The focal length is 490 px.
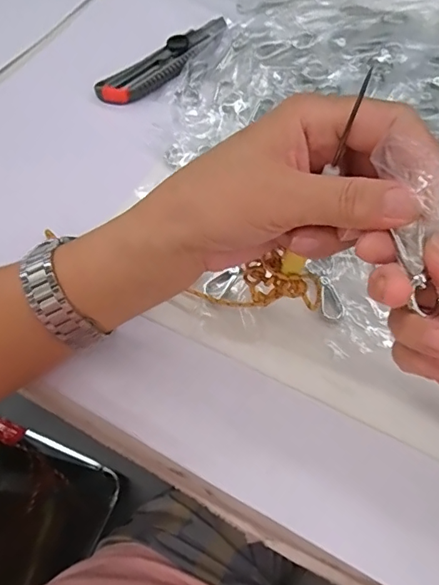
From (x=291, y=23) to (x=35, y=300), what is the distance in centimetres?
35.5

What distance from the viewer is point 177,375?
1.104 feet

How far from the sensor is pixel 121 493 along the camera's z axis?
971 mm

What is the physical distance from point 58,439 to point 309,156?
883mm

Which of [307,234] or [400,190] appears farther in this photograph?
[307,234]

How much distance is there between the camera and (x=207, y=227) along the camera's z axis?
254 mm

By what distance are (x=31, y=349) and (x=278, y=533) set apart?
0.648ft

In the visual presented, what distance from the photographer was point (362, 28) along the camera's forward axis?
454 mm

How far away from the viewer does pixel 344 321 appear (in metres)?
0.347

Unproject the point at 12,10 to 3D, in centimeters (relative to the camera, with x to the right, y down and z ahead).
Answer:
(-45.5, -61.8, 111.1)

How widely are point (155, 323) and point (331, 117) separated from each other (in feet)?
0.595

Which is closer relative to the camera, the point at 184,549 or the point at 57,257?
the point at 57,257

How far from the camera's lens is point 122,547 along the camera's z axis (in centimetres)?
48.4

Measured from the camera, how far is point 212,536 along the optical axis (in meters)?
0.508

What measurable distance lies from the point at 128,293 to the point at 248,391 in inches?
4.23

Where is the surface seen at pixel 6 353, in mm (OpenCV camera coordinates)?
(-133, 38, 310)

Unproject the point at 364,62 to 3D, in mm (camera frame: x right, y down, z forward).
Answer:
(127, -201, 435)

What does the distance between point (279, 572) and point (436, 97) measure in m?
0.519

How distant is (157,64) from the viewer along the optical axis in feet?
1.571

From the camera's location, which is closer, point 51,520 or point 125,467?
point 51,520

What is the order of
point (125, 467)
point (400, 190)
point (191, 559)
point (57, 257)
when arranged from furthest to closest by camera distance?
point (125, 467)
point (191, 559)
point (57, 257)
point (400, 190)

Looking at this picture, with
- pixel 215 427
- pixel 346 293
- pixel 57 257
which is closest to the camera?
pixel 57 257

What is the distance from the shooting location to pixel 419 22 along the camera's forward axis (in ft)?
1.511
